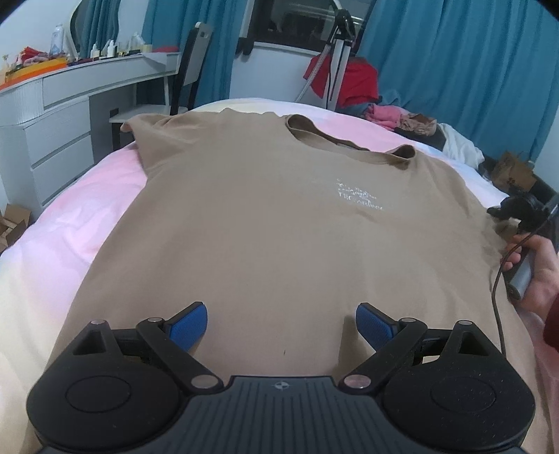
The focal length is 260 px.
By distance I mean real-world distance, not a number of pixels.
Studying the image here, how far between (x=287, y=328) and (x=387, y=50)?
1.66 m

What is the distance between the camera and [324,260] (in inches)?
8.22

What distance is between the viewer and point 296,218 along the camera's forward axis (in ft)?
0.77

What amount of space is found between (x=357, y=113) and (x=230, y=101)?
0.99m

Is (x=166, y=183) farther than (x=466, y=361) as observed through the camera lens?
Yes

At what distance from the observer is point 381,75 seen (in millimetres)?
1227

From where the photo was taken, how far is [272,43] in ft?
4.24

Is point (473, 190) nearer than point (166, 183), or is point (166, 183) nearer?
point (166, 183)

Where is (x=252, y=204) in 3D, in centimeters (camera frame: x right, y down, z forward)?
(-2.6, -3.6, 23.9)

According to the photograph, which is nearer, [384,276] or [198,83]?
[384,276]

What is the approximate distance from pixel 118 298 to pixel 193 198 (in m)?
0.12

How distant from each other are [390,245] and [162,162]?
267mm

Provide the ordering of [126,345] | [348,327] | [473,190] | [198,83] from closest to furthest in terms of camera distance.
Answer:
[126,345] → [348,327] → [473,190] → [198,83]

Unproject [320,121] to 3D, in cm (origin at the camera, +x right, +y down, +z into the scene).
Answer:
(8.6, -26.0, 50.9)

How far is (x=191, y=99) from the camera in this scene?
131.3 cm

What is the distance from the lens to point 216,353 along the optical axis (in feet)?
0.46

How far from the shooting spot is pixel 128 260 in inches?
6.45

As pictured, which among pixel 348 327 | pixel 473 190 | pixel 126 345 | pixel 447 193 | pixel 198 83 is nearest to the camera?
pixel 126 345

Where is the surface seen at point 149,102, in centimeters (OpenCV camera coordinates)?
(-89.7, -96.2, 143.1)

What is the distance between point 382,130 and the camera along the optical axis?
0.56 m

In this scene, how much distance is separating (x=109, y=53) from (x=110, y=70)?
13.05 inches

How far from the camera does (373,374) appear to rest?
0.06 m

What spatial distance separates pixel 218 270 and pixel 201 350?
0.06m
